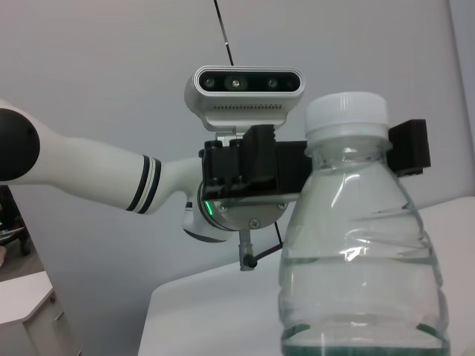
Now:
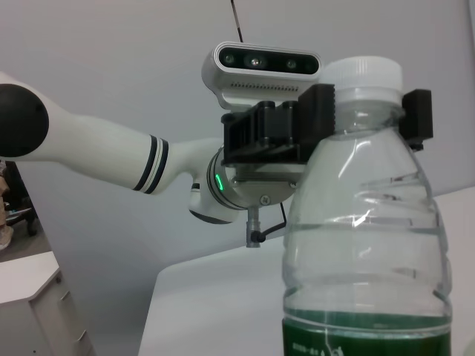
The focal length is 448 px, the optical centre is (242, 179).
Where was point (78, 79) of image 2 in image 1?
[70, 100]
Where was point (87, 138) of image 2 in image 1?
[78, 160]
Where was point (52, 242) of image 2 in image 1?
[44, 262]
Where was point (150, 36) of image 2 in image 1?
[141, 56]
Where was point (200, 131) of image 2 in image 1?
[192, 149]
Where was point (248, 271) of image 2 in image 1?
[243, 287]
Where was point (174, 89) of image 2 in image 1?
[165, 107]
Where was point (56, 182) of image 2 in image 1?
[49, 203]
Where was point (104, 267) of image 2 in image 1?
[98, 287]
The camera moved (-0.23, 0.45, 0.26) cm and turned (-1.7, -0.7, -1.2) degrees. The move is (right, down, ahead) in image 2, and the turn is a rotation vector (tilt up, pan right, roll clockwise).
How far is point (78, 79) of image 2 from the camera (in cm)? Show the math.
Match in image 1: (70, 100)
Lens distortion: small
Without the rotation = (70, 100) rotated by (1.7, 0.7, 1.2) degrees = (77, 83)
Disparity in y = 83 - 79 = 4 px, too small to triangulate
Estimated depth ≈ 69.9 cm
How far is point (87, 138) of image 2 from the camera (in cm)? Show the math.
Match in image 1: (78, 160)
Lens distortion: small
Without the rotation = (78, 160) rotated by (1.7, 0.7, 1.2) degrees = (84, 143)
Disparity in y = 143 - 138 = 5 px, too small to triangulate
Estimated depth ≈ 39.9 cm
